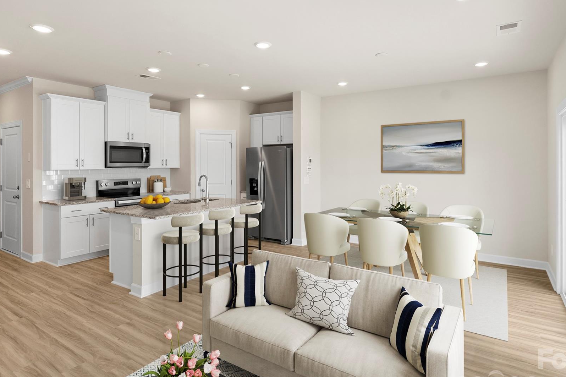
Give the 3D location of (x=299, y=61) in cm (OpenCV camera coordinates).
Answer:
(20, -152, 411)

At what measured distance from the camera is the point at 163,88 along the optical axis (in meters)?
5.66

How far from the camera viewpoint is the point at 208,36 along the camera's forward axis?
10.9 feet

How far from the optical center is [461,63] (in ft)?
13.6

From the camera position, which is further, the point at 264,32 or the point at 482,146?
the point at 482,146

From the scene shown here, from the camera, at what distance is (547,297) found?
370 cm

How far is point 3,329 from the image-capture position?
10.3 ft

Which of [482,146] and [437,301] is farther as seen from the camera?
[482,146]

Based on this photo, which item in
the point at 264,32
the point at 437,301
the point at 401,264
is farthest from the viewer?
the point at 401,264

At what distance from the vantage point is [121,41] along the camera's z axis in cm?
345

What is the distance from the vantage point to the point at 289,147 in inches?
242

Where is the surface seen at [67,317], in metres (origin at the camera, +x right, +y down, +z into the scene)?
(-1.99, 1.18, 3.36)

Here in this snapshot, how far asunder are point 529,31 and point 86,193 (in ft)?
20.2

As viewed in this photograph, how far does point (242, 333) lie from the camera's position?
2263 millimetres

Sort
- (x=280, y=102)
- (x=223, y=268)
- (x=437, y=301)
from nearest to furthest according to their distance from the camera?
(x=437, y=301) < (x=223, y=268) < (x=280, y=102)

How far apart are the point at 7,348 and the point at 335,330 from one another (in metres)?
2.55

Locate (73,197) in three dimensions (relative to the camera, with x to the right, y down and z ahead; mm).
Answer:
(-3104, 131, 5306)

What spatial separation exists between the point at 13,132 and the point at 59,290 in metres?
2.96

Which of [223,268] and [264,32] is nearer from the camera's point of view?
[264,32]

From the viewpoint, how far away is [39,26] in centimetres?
304

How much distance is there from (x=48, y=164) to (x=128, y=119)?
1370 millimetres

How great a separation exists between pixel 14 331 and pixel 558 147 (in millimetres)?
5449

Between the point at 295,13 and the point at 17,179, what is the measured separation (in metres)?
5.06
